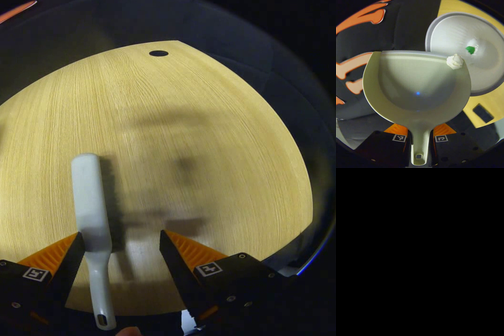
**How far off is the spot at column 26, row 194 from whoever took this picture?
(a) 20 cm
(b) 42 cm**
a

**I'm wondering how far the wooden table at column 190, row 115 is from the small broom at column 87, row 196.
(a) 15 cm
(b) 10 cm
(c) 35 cm
(d) 23 cm**
d

**depth of the wooden table at column 190, row 115
(a) 55 cm
(b) 27 cm**
b

**distance from camera to the small broom at column 87, row 196?
(a) 15 cm
(b) 10 cm**
a

**The spot at column 26, row 194 from the spot at column 39, row 192, distance?**
4 cm

**I want to know how far the spot at column 97, row 107 is from the spot at column 200, row 257.
(a) 22 cm
(b) 33 cm**
b

**Which has more distance from the camera: the spot at column 97, row 107 or the spot at column 134, row 161?
(a) the spot at column 134, row 161
(b) the spot at column 97, row 107**
b

